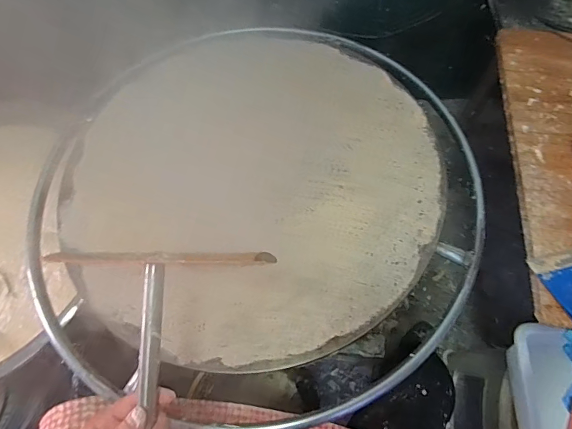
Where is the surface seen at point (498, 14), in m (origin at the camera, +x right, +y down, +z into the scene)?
(0.459, -0.432, 0.804)

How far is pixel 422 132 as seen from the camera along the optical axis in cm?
62.6

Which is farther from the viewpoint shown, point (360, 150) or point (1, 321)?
point (1, 321)

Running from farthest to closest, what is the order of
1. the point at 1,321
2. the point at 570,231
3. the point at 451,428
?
the point at 451,428, the point at 1,321, the point at 570,231

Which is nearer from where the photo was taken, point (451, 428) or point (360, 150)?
point (360, 150)

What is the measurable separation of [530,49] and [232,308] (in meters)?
0.703

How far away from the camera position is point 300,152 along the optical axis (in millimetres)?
621

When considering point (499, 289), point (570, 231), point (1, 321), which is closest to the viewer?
point (570, 231)

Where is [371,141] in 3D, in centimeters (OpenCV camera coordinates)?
(13.9, -11.7, 62.3)

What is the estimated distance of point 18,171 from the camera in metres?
0.931

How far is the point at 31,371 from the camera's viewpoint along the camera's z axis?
3.370ft

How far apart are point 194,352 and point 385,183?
0.353 metres

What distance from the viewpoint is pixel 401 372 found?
0.522 meters

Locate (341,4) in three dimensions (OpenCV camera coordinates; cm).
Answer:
(15.1, -55.8, 102.6)

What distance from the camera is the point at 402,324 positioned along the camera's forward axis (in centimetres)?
106.1

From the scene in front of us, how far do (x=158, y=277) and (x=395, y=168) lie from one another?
37.9cm

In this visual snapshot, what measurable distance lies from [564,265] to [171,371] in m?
0.876

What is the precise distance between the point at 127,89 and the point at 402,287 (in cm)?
55.3

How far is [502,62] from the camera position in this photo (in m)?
0.702

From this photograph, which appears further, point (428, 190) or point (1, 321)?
point (1, 321)

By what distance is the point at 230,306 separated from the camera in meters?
0.520

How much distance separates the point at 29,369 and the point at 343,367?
764 millimetres

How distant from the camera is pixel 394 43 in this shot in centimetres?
109.9
